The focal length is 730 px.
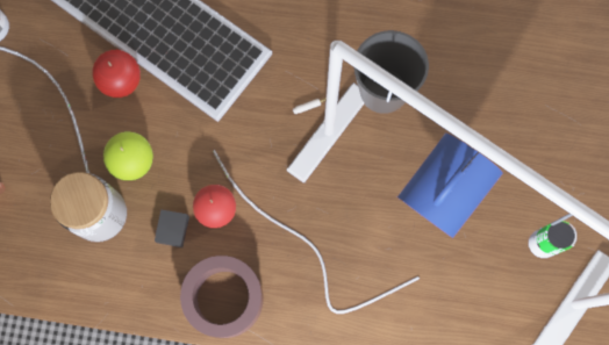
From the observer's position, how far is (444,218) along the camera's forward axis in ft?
2.88

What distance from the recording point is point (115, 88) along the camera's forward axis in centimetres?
102.6

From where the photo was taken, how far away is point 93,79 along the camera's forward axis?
1038mm

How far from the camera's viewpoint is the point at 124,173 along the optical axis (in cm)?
99.6

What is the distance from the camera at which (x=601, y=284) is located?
99.4 centimetres

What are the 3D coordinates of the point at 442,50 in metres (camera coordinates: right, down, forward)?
(0.201, -0.178, 1.089)

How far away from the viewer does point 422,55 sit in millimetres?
815

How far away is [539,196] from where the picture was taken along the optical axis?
3.397ft

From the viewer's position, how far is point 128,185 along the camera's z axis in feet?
3.42

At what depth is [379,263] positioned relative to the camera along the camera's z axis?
101.3 centimetres

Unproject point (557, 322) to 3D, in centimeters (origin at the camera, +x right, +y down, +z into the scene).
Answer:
(33.9, 20.1, 98.2)

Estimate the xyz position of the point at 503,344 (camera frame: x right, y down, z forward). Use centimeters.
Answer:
(27.0, 23.3, 98.6)
